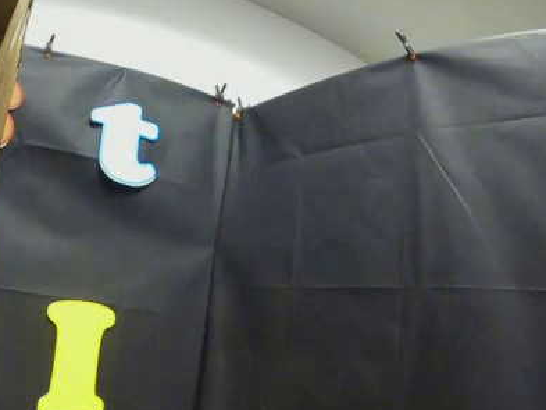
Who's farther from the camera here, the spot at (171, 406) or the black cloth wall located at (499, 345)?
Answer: The farther one is the spot at (171, 406).
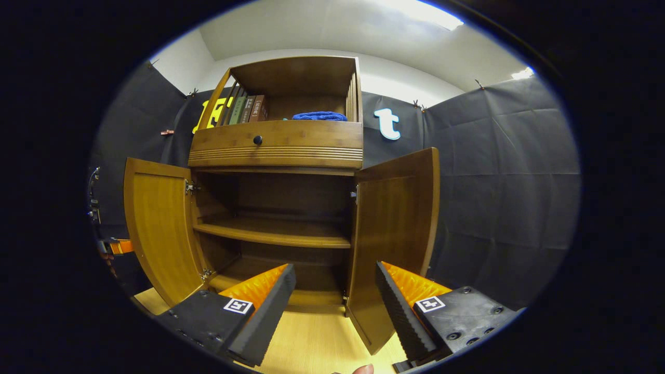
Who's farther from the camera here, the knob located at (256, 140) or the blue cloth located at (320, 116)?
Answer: The farther one is the blue cloth.
